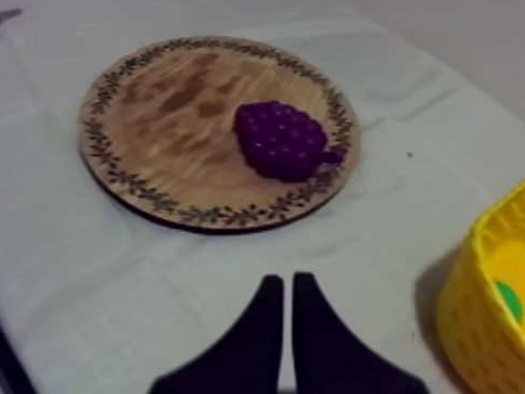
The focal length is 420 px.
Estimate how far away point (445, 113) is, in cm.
54.3
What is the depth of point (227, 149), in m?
0.411
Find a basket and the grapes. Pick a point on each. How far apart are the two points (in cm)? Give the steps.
Basket: at (472, 313), depth: about 27.3 cm
Grapes: at (281, 140), depth: about 38.0 cm
Offset across the image: about 19.2 cm
Depth offset = 38.0 - 27.3 = 10.7 cm
Distance = sqrt(offset across the image^2 + depth offset^2) = sqrt(19.2^2 + 10.7^2) = 22.0 cm
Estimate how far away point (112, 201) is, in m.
0.344
